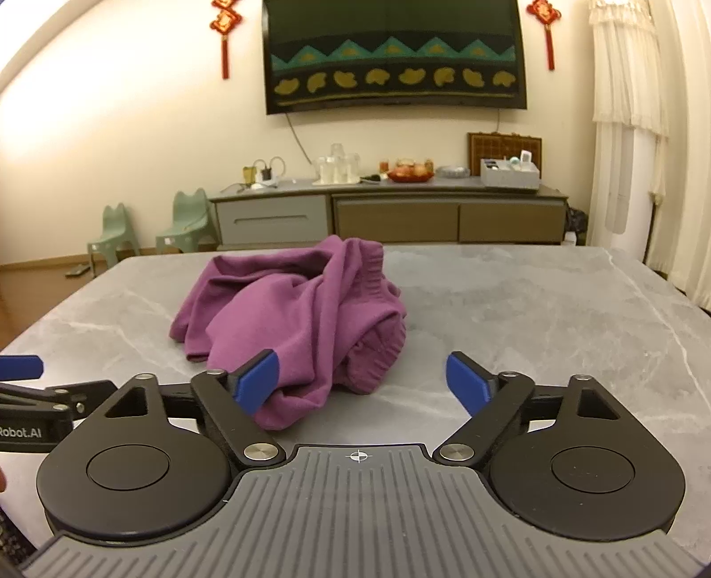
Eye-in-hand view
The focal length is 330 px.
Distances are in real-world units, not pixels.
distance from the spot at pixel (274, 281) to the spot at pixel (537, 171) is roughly 1.32 m
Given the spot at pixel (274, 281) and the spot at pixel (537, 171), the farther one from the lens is the spot at pixel (537, 171).
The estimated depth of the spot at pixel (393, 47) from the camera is 1.26 m.
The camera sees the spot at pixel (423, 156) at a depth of 1.55 m.
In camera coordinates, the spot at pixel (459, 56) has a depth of 1.24 m.
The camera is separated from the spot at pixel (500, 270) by 0.51 m.
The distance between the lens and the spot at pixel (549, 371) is 0.29 m.
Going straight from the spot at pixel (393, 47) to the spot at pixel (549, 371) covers 1.56 m.
